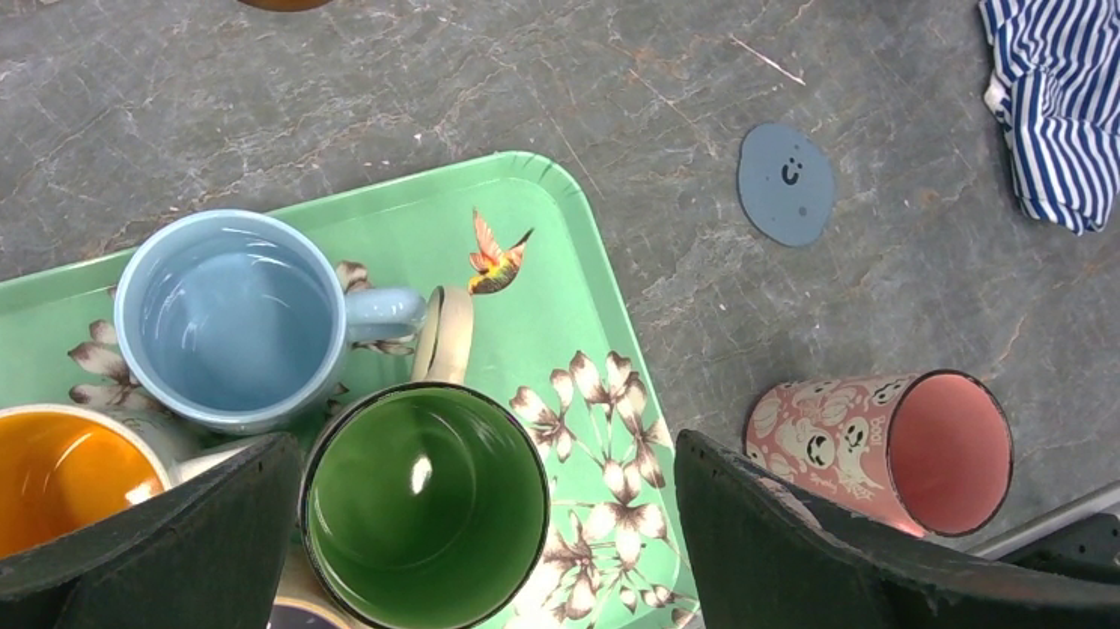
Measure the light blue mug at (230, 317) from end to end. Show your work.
Physical size ≈ 9.5 cm
Edge pixels: (127, 264), (340, 375)
Size in the image = √((340 − 127)² + (375 − 264)²) = 240 px
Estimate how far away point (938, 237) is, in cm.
50.2
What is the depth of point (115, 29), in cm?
34.8
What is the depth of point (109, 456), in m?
0.32
